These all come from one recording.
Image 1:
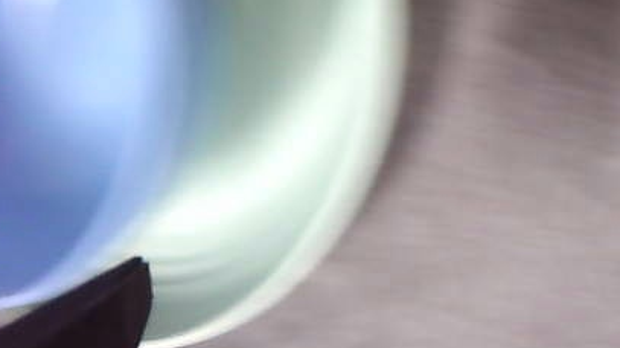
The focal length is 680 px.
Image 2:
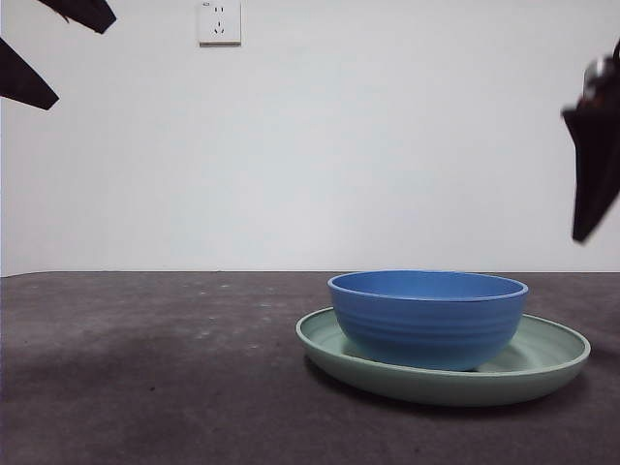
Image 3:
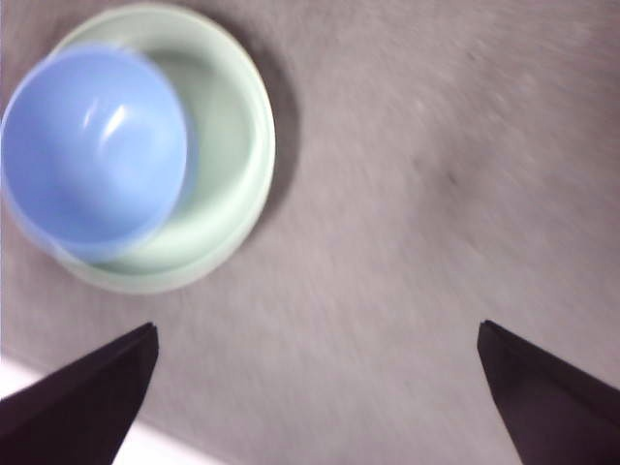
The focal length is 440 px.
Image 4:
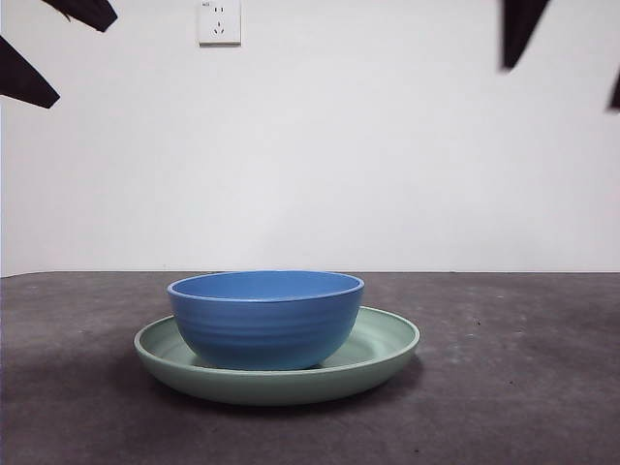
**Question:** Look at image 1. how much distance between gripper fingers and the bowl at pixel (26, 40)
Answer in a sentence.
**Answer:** From the fingertips, the distance to the bowl at pixel (26, 40) comes to 18.3 centimetres.

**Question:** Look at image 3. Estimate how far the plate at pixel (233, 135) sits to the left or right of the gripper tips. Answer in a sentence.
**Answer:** I need to move sideways to line up with the plate at pixel (233, 135), and the move is 6.1 centimetres left.

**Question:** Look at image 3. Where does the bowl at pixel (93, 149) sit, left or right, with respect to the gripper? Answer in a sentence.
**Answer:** To line up with the bowl at pixel (93, 149), the gripper must shift left.

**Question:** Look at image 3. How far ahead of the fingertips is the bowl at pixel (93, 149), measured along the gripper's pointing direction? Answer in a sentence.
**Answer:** The approach-axis offset between the TCP and the bowl at pixel (93, 149) is 22.0 centimetres.

